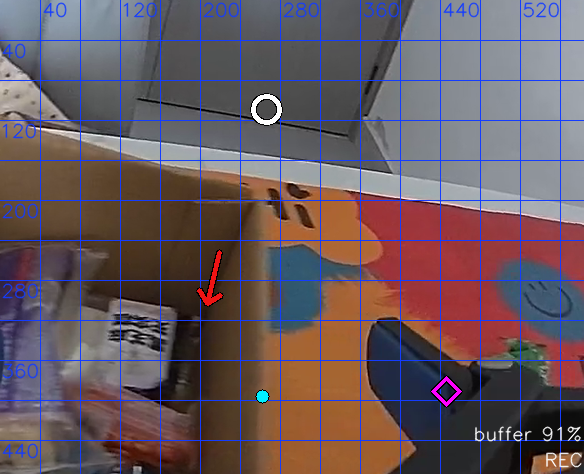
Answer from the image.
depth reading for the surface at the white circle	202.4 cm
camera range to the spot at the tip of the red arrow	30.0 cm
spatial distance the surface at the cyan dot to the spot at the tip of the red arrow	11.2 cm
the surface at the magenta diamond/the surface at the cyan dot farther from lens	the surface at the cyan dot
